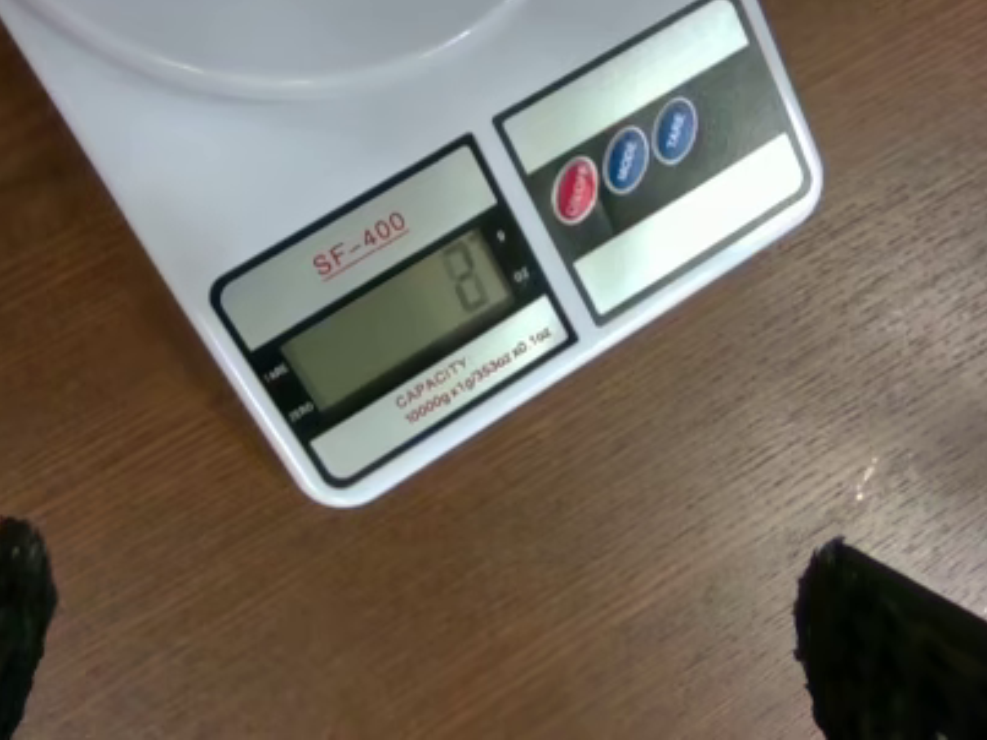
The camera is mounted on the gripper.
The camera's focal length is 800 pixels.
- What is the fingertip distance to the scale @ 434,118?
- About 110 mm from the scale @ 434,118.
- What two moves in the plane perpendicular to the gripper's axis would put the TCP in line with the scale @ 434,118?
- Move 1 mm to the left and 30 mm up.
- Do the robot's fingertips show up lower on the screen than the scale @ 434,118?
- Yes.
